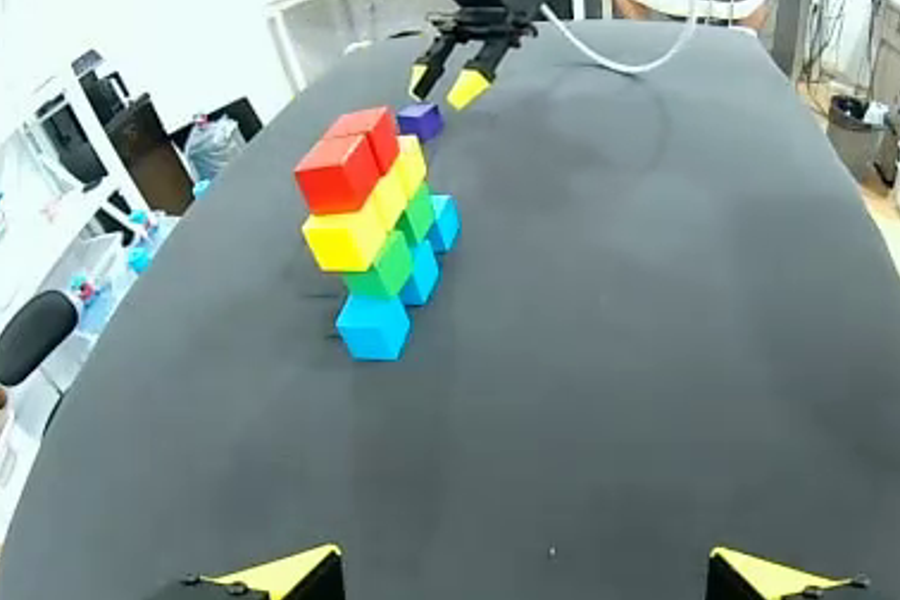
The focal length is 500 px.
Reading the image line by line, starting at the top like a page of text, which of the green cube near x=386, y=277 or the purple cube near x=417, y=122 comes later?
a) the purple cube
b) the green cube
=> b
Suppose a person claims the purple cube near x=417, y=122 is farther from the lens than the blue cube near x=370, y=325. Is that person wrong or right?
a) wrong
b) right
=> b
A list sorted from nearest to farthest from the camera puts the red cube near x=339, y=170 before the purple cube near x=417, y=122. Is that order wrong or correct?
a) correct
b) wrong
=> a
